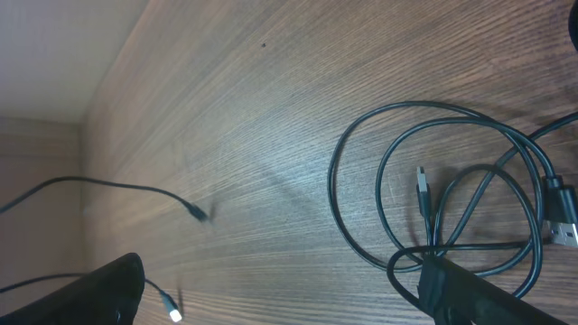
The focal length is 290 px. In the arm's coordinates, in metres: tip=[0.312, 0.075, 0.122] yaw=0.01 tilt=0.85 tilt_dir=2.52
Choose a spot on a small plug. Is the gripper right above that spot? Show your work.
Small plug: at (561, 193)
Going straight down, the gripper lands at: (422, 220)
Gap right in the picture ~ 0.066 m
Gap up in the picture ~ 0.022 m
Picture right, in the arm's axes = (cos(yaw), sin(yaw)) = (cos(0.01), sin(0.01)) = (1.000, 0.010)
Picture up, in the arm's axes = (-sin(yaw), cos(yaw)) = (-0.010, 1.000)
Move = gap right * picture right + gap up * picture up = 0.066 * (1.000, 0.010) + 0.022 * (-0.010, 1.000) = (0.066, 0.023) m
Target = tip + move = (0.312, 0.075) + (0.066, 0.023) = (0.378, 0.098) m
Length of the move = sqrt(0.066**2 + 0.023**2) = 0.070 m
Lined up (within 0.02 m)? 0.070 >= 0.02, so no
